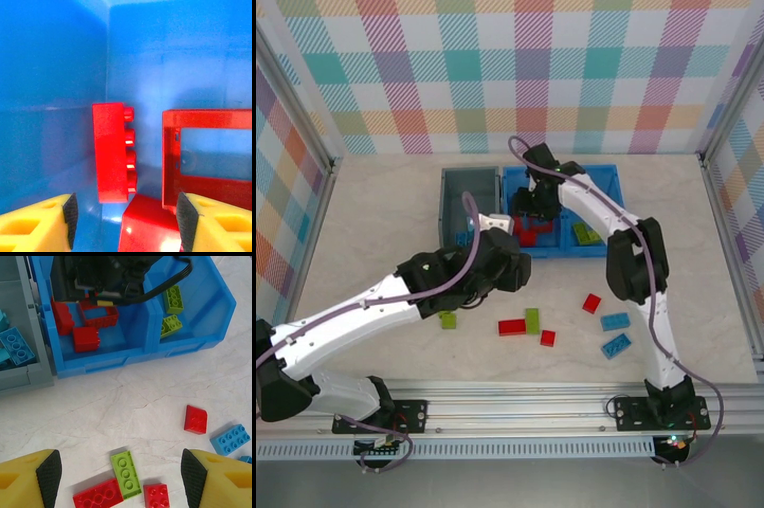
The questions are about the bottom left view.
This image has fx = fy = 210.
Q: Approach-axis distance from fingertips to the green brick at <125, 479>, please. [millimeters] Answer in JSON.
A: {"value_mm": 144}
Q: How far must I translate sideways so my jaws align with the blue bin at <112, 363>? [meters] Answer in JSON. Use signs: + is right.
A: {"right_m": -0.012}
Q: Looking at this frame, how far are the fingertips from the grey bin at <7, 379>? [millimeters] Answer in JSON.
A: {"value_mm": 238}
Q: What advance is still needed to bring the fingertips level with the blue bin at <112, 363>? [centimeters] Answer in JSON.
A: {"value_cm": 24.5}
